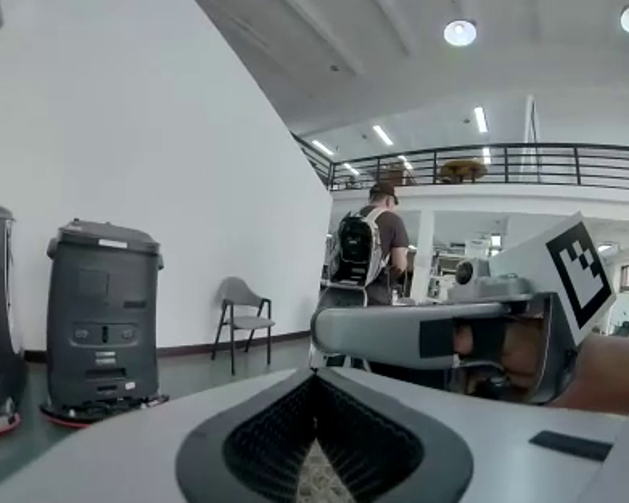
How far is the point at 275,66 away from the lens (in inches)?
204.99

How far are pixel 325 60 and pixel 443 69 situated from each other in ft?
8.895

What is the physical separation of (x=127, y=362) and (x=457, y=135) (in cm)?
810.6

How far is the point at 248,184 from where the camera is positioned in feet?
7.563

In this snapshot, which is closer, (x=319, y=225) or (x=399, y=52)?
(x=319, y=225)

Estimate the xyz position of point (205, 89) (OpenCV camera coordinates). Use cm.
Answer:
(-96.4, -144.7, 181.0)

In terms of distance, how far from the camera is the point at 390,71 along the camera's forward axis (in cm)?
482.2

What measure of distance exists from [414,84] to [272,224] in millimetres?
4857

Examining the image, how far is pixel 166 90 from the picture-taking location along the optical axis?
1562mm

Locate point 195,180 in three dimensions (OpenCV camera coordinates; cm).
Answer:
(-100.3, -60.0, 188.6)

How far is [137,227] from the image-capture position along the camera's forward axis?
1571 millimetres

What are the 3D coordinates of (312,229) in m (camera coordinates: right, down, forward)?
(-0.020, -0.294, 3.141)

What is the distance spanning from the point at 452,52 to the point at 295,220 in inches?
203.40

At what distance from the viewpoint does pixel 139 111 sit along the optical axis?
144.1 centimetres

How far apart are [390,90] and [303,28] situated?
2.404m

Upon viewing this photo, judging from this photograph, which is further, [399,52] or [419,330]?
[399,52]

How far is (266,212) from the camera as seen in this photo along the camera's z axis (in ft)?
8.273

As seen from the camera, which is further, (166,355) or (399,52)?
(399,52)

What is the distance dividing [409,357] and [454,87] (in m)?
6.215

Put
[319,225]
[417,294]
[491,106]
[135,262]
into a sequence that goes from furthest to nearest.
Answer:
[491,106], [417,294], [319,225], [135,262]

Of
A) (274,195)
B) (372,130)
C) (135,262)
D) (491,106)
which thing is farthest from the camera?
(372,130)

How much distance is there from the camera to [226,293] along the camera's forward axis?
7.084ft

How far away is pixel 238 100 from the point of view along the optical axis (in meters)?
2.089
